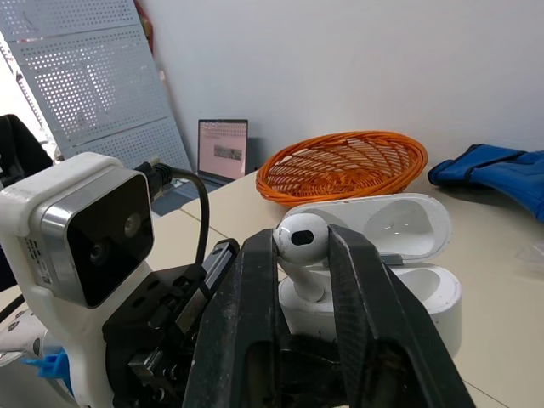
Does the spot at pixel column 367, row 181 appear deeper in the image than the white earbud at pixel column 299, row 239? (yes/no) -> Yes
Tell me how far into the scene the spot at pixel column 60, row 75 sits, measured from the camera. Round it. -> I'd say 120 centimetres.
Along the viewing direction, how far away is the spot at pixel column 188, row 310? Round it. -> That's 14 centimetres.
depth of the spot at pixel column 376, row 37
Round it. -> Somewhere near 62 centimetres.
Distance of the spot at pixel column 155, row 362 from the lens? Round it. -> That's 12 centimetres.
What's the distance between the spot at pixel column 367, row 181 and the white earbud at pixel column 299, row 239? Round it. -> They're about 54 centimetres apart.
